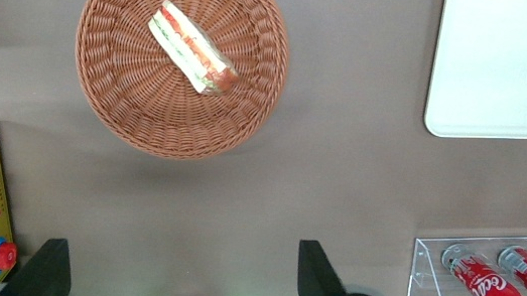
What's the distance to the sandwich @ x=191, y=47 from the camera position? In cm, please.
Around 49.0 cm.
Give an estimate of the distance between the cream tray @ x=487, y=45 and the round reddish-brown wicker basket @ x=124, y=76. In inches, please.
Around 21.6 in.
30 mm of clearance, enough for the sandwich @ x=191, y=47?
Nope.
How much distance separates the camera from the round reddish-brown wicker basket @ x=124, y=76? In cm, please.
Around 58.6 cm.
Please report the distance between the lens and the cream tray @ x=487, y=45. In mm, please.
Around 585 mm.
